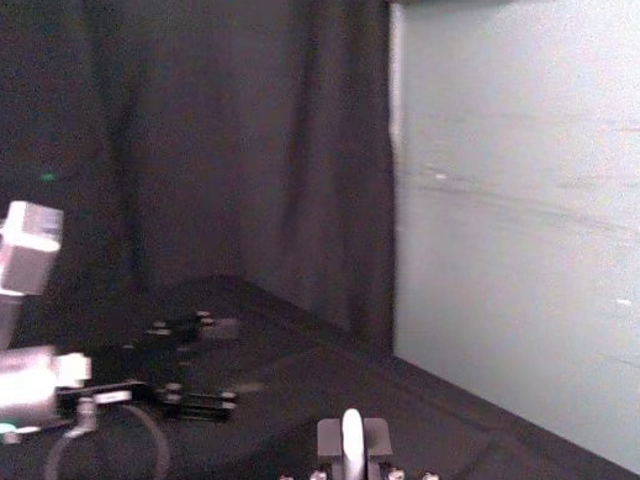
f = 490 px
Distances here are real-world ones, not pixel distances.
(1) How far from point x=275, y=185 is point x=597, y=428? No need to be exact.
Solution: Close to 67 centimetres.
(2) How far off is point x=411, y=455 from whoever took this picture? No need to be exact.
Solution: The depth is 46 centimetres.
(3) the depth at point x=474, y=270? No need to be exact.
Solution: Roughly 86 centimetres.
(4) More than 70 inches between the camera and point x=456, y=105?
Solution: no
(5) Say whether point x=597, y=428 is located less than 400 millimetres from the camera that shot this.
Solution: no
